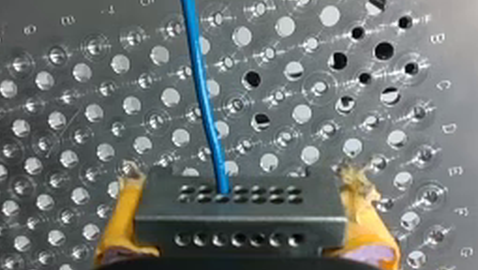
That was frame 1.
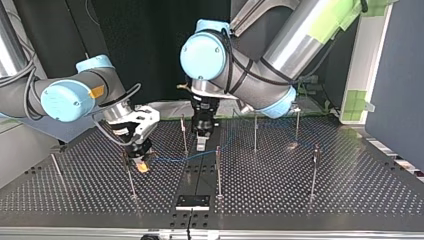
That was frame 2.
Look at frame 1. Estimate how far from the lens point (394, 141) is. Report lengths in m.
about 0.262 metres
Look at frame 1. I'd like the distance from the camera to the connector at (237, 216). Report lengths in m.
about 0.109 metres
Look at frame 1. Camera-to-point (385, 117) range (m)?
about 0.260 metres
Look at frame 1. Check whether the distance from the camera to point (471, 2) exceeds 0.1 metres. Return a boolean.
true
